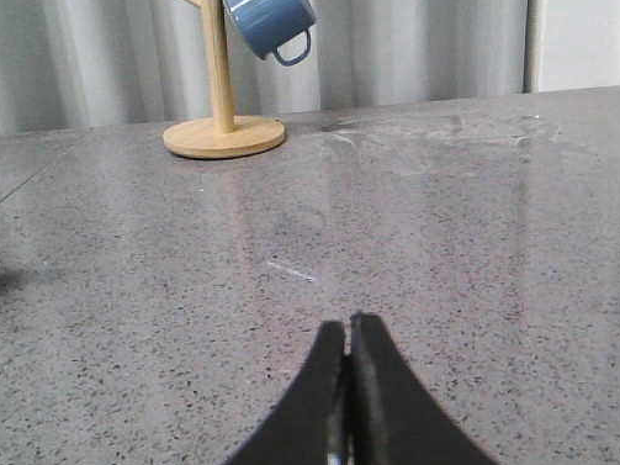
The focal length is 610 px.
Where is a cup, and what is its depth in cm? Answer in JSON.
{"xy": [270, 9], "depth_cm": 57.3}
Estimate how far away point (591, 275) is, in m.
0.346
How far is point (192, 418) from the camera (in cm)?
25.4
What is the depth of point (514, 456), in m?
0.225
